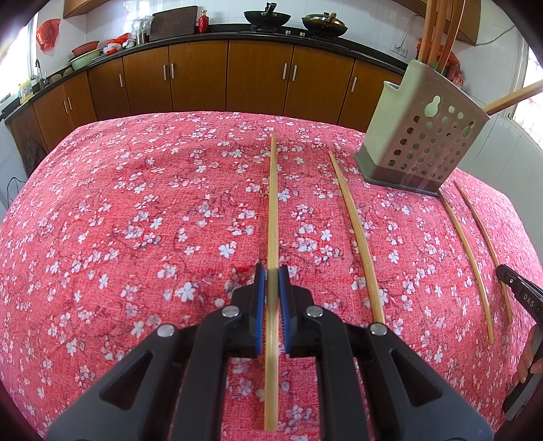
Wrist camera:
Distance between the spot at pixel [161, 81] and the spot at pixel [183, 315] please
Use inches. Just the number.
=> 54.2
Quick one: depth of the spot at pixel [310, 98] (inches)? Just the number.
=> 42.1
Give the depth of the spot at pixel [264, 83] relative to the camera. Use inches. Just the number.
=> 39.5
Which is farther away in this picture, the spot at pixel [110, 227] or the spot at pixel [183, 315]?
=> spot at pixel [110, 227]
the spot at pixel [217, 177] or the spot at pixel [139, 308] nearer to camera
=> spot at pixel [139, 308]
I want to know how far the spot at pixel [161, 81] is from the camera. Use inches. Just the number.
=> 36.7
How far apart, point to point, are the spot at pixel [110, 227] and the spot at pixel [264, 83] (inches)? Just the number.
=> 46.8
